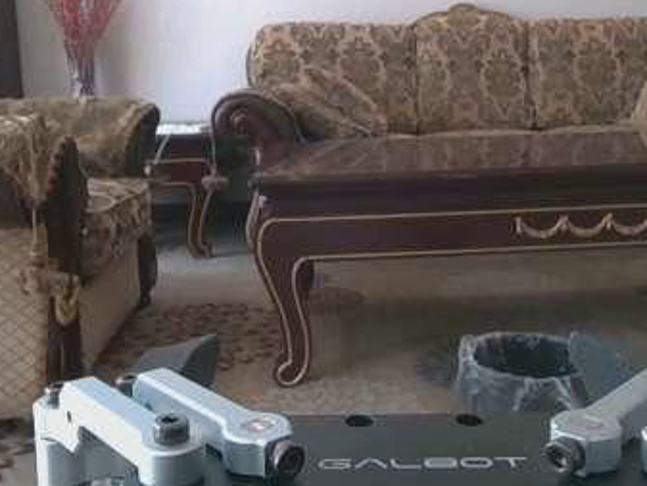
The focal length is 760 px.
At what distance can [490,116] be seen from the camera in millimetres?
3377

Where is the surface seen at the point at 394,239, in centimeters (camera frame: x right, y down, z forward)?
(16.5, -1.1, 175.3)

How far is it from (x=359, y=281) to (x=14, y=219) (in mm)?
1432

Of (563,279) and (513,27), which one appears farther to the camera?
(513,27)

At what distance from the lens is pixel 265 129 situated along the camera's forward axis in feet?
9.276

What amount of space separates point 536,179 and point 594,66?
1923 millimetres

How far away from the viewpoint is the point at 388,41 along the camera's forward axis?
3369 millimetres

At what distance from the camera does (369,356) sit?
1.989m

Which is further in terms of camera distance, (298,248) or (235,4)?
(235,4)

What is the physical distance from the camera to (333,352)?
203.0cm

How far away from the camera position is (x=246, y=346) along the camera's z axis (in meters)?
2.084

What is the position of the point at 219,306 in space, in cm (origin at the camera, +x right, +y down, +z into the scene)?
(-32.4, 19.5, 242.6)

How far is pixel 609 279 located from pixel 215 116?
1.512 m

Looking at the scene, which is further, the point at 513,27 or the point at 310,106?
the point at 513,27

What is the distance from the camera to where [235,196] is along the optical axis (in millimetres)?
3584

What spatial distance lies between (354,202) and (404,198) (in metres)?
0.115

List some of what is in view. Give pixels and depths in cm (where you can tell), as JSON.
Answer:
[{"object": "bin", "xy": [519, 369]}, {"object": "worktop", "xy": [586, 175], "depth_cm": 170.4}]

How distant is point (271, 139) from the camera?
9.323 ft
